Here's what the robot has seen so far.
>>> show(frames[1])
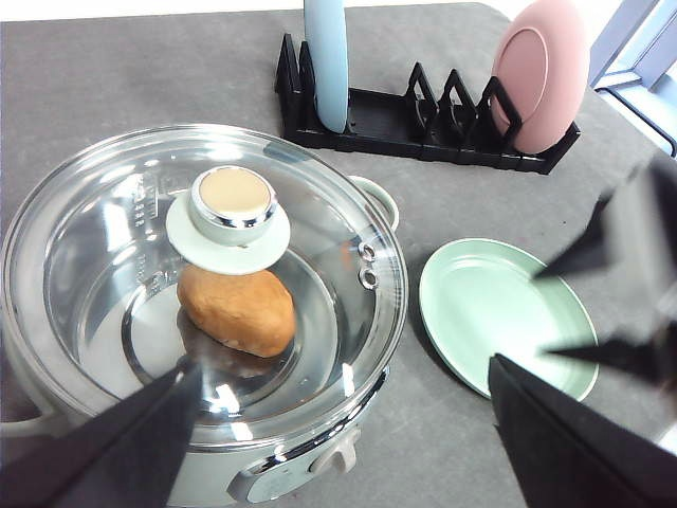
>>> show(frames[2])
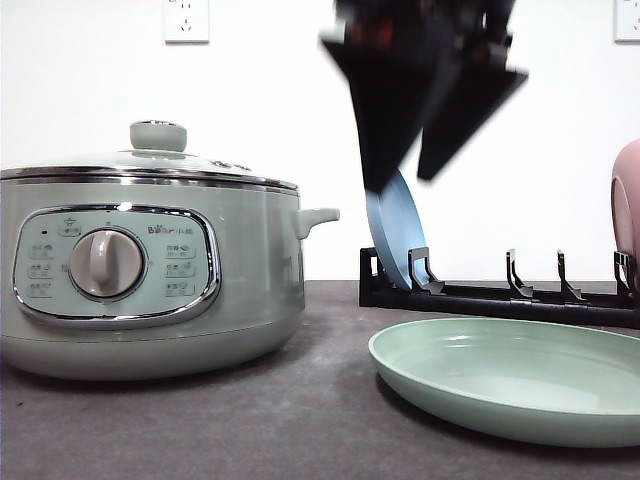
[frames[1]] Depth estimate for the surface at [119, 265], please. In camera coordinates, the surface at [119, 265] has a depth of 0.368 meters.
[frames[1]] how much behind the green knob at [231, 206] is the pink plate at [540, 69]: Along the viewing axis, the pink plate at [540, 69] lies beyond the green knob at [231, 206] by 0.333 meters.
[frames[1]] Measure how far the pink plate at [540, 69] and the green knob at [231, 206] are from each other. Measured in 3D, the distance from the pink plate at [540, 69] to the green knob at [231, 206] is 0.491 meters.
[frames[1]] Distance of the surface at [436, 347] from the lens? The surface at [436, 347] has a depth from the camera of 0.465 meters.
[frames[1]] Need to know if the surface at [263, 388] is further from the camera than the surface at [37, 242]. yes
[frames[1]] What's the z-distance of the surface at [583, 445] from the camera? The camera is separated from the surface at [583, 445] by 0.083 meters.
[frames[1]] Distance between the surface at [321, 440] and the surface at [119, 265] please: The surface at [321, 440] and the surface at [119, 265] are 0.209 meters apart.
